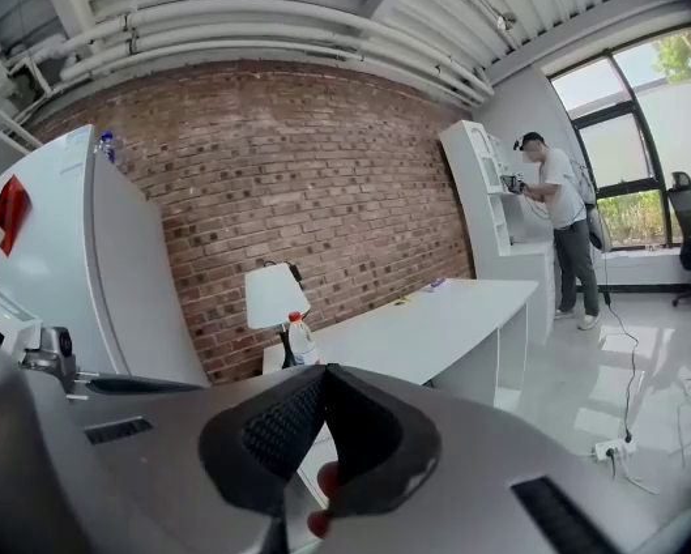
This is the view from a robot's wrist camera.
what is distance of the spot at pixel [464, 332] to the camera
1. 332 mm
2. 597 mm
2.
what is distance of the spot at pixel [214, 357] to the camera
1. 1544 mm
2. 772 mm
2.
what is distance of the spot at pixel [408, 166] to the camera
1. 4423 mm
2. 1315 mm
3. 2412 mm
2.
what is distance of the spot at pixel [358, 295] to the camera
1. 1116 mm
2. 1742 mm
1.
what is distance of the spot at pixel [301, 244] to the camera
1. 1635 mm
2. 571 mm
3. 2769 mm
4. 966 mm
4.
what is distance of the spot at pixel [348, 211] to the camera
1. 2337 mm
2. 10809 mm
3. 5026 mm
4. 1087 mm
4.
